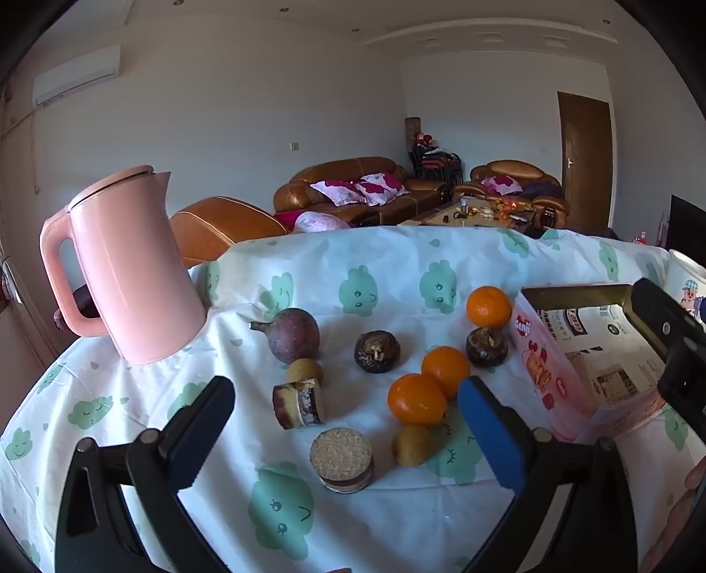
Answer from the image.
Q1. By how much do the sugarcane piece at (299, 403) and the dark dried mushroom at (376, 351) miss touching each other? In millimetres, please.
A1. 48

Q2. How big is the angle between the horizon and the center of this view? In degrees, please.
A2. 28

